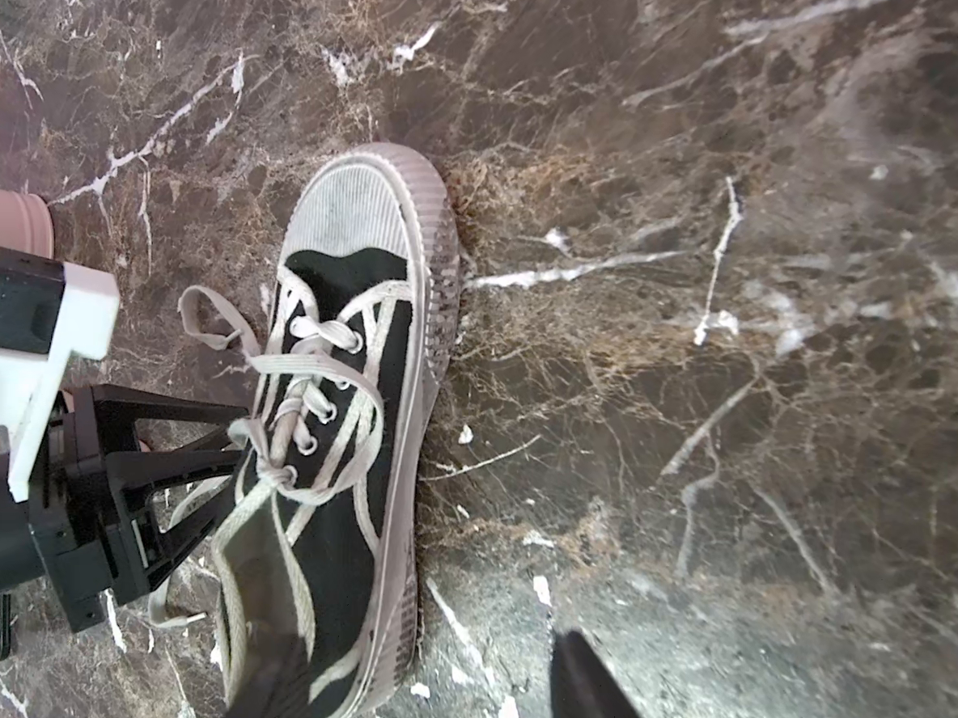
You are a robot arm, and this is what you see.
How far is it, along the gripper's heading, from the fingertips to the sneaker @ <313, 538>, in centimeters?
9.8 centimeters.
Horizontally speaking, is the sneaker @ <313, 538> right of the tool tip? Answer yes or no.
No.
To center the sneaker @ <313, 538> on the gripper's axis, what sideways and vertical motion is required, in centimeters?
4.2 centimeters to the left and 6.8 centimeters down.
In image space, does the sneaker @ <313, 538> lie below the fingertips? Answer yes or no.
No.
